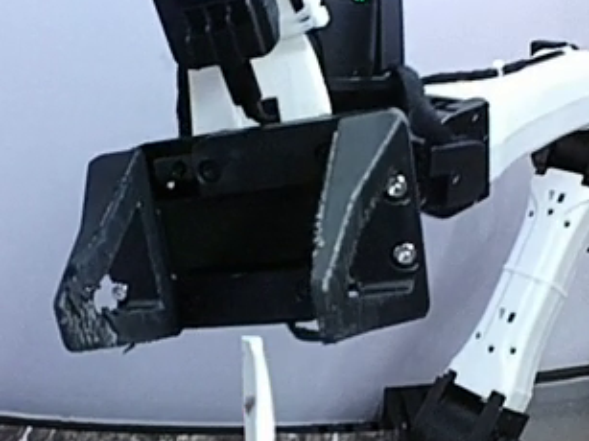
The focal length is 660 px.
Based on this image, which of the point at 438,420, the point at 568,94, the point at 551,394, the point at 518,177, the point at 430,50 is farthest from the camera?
the point at 551,394

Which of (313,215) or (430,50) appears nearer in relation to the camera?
(313,215)

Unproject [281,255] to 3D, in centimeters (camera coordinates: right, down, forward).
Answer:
(-0.5, 1.2, 22.8)

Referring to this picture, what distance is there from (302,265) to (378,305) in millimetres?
46

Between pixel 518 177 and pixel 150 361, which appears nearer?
pixel 518 177

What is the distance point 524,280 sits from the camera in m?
0.491

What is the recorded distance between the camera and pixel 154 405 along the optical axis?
2.540ft

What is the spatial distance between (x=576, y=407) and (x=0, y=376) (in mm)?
698

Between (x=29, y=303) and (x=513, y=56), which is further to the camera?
(x=29, y=303)

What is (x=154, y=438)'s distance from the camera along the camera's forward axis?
68.7 cm

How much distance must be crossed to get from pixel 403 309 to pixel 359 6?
0.479 ft

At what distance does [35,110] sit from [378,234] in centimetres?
54.6

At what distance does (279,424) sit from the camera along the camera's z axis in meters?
0.785

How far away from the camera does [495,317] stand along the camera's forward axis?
0.497 meters

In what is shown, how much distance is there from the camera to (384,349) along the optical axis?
759mm

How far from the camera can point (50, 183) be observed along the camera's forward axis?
673 mm

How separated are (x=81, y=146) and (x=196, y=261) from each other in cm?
47.2

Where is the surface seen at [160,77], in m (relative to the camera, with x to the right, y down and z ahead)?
(-0.133, -0.141, 0.634)

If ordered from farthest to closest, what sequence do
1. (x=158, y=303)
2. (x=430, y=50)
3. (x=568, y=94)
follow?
(x=430, y=50) > (x=568, y=94) > (x=158, y=303)

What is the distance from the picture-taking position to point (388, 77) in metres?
0.304

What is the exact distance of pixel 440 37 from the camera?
623 millimetres

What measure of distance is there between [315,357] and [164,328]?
21.84 inches

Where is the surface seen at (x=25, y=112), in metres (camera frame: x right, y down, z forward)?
(-0.282, -0.111, 0.645)
